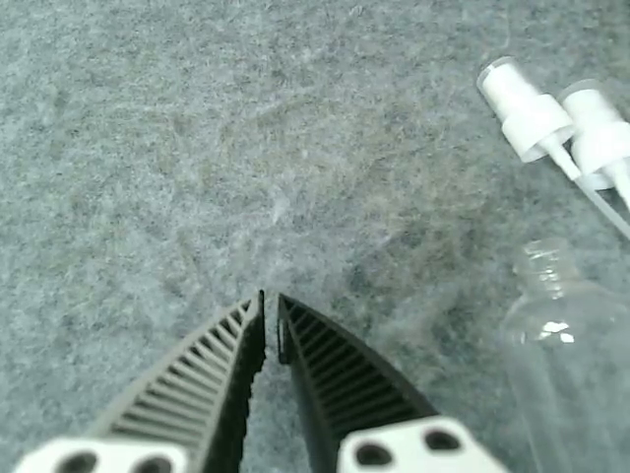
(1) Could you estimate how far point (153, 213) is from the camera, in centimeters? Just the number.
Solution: 16.2
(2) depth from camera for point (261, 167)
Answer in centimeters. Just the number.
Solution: 16.6
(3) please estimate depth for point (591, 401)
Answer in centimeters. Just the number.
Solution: 13.4
